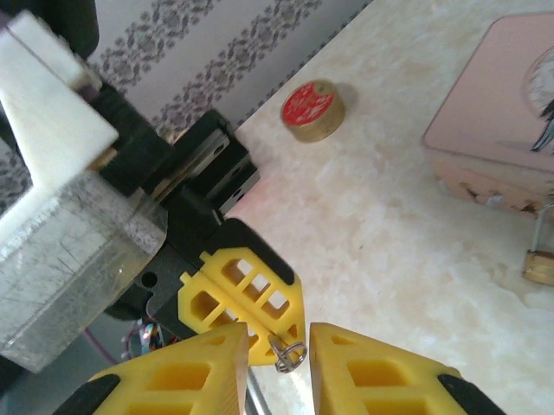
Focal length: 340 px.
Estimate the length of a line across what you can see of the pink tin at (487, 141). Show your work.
Actual span ≈ 18.3 cm
Endpoints: (487, 29), (487, 202)
Apparent span = 202 - 29 = 173 px
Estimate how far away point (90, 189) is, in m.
0.07
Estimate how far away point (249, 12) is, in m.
0.62
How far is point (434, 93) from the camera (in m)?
0.46
